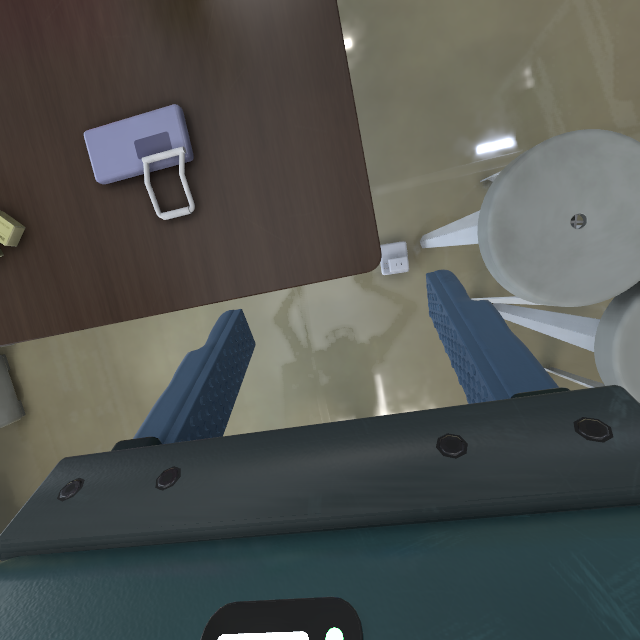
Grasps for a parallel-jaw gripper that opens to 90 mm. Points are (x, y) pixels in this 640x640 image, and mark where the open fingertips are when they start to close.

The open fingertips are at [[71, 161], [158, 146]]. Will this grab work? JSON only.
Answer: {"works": false, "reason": "finger_hits_object"}

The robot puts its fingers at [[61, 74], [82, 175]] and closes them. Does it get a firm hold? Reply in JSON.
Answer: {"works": false, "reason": "misses"}

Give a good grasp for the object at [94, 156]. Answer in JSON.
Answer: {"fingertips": [[119, 114], [141, 202]]}

